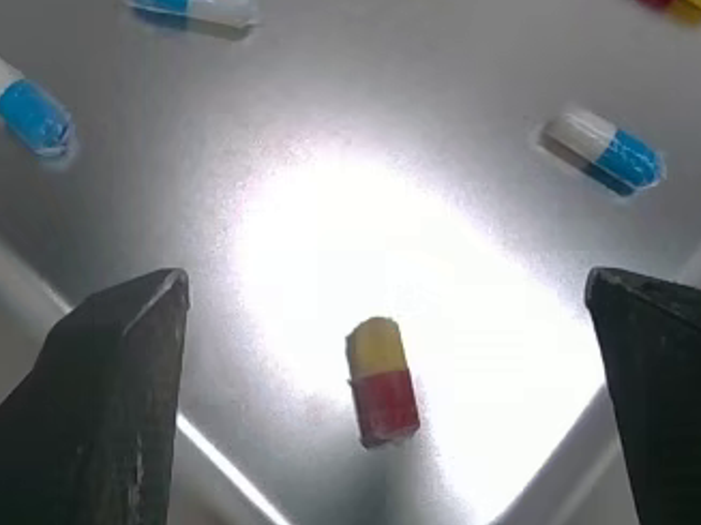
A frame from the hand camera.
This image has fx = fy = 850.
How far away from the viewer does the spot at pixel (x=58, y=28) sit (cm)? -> 14.2
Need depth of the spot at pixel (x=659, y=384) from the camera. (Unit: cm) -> 8.8
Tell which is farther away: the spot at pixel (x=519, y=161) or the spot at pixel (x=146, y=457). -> spot at pixel (x=519, y=161)
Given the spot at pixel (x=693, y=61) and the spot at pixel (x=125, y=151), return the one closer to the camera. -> spot at pixel (x=125, y=151)
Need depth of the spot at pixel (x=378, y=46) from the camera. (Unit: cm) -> 15.3
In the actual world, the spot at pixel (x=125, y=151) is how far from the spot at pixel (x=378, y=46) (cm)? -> 4.9
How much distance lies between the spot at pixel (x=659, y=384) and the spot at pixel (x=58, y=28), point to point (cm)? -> 11.2
